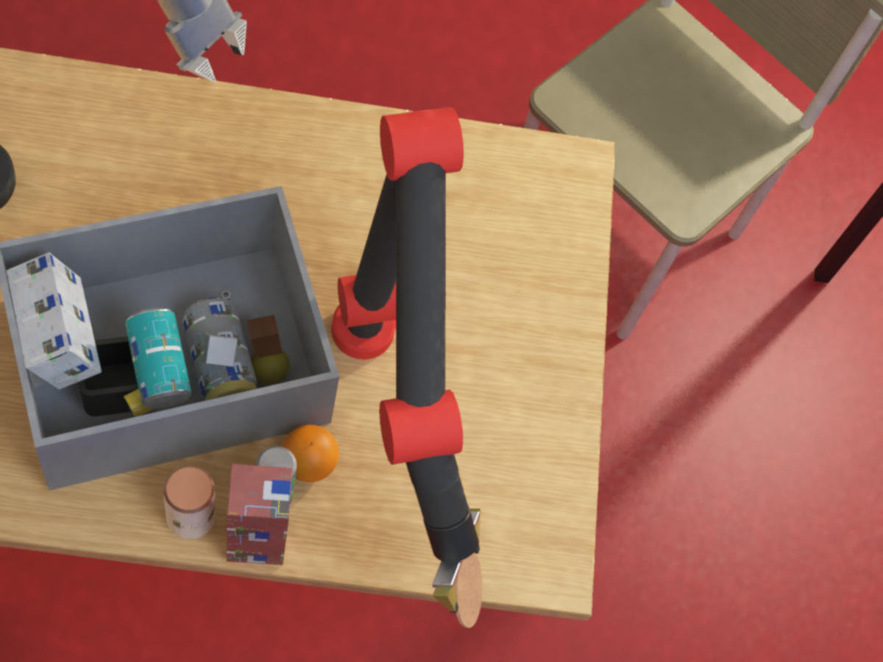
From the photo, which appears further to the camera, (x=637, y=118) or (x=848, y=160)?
(x=848, y=160)

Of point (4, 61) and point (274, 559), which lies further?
point (4, 61)

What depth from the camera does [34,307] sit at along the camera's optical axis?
195.8 cm

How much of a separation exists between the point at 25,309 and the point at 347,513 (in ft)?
1.698

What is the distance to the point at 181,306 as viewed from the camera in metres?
2.176

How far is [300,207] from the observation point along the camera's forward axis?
2.275 m

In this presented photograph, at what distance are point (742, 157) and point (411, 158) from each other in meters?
1.466

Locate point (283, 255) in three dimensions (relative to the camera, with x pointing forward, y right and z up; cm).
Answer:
(215.3, -22.8, 10.9)

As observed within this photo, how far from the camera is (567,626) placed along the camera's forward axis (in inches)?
115.86

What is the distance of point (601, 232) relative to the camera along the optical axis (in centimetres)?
232.7

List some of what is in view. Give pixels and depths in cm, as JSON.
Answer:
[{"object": "can", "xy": [189, 502], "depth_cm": 193.1}, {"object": "cube", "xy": [219, 350], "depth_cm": 201.0}]

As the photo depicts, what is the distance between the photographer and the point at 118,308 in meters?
2.161

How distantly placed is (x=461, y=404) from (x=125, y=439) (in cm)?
49.7

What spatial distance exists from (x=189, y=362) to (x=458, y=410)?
25.98 inches

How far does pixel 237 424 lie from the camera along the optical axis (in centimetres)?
202.7

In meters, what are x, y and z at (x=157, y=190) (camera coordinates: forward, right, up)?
(2.255, -0.429, 0.213)

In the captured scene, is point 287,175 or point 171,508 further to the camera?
point 287,175

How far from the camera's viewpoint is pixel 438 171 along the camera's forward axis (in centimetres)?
160.5
